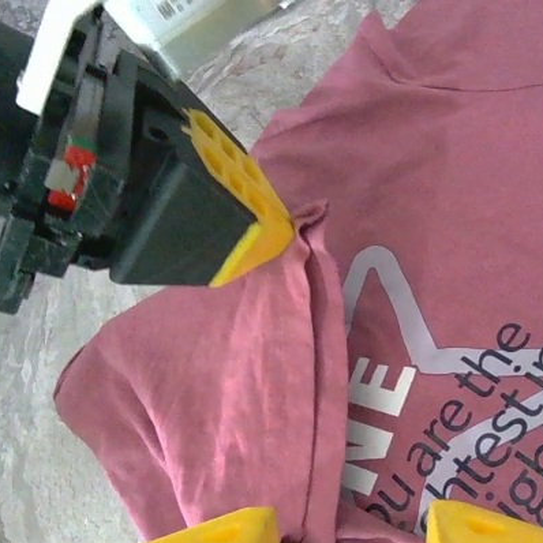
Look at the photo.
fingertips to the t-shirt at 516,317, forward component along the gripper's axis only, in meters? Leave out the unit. 0.135
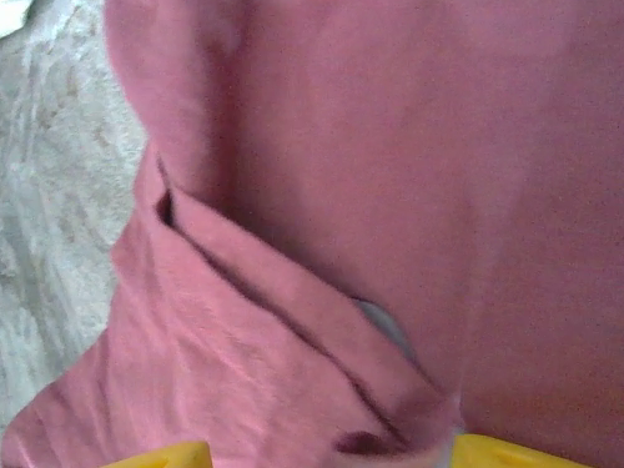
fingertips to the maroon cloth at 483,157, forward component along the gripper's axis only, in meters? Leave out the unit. 0.023
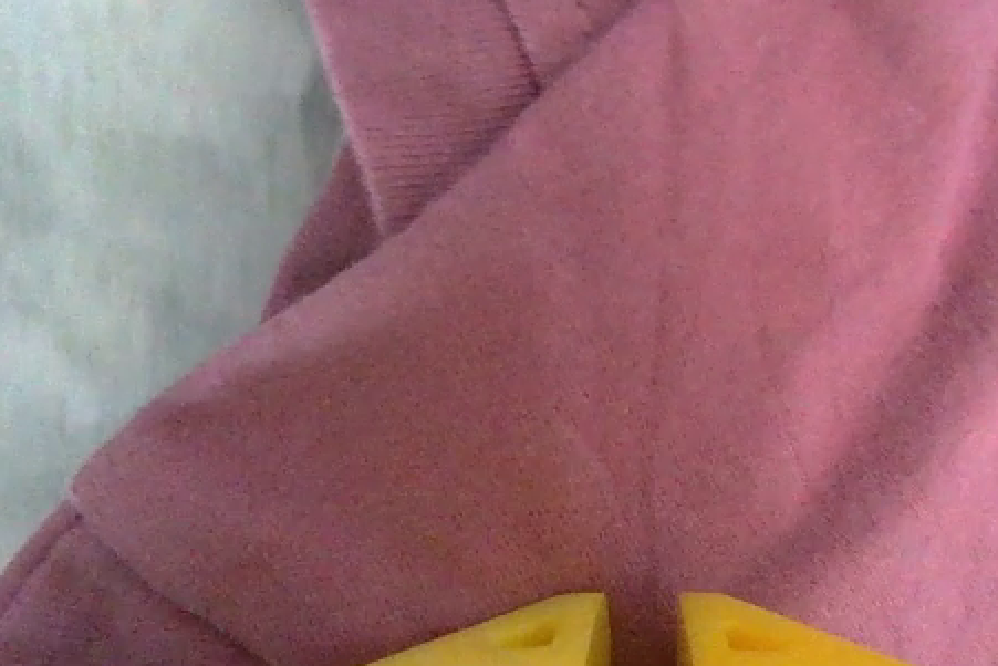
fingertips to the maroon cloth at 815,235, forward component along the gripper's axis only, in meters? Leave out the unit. 0.021
